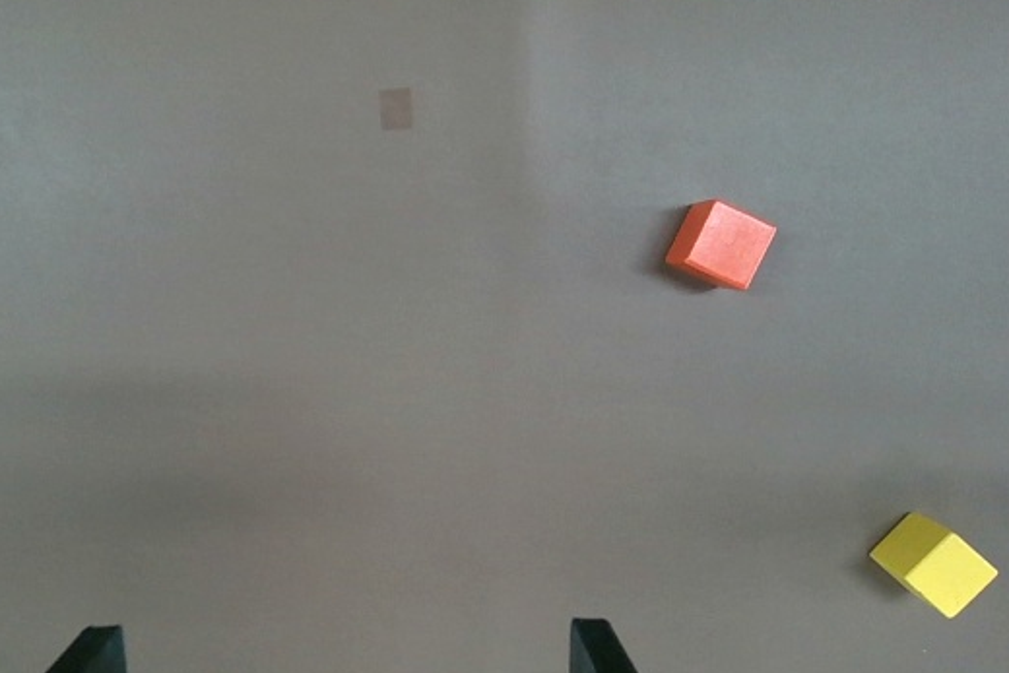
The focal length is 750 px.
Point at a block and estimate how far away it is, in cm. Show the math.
Pixel: (934, 565)
Opposite edges: (909, 591), (956, 536)
Apparent size = sqrt((956 - 909)^2 + (591 - 536)^2) = 72 px
True size ≈ 5.2 cm
Distance = focal length * true size / apparent size = 750 * 5.2 / 72 = 54.2 cm
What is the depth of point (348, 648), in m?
0.621
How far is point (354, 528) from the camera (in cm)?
60.8
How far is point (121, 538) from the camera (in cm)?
61.4
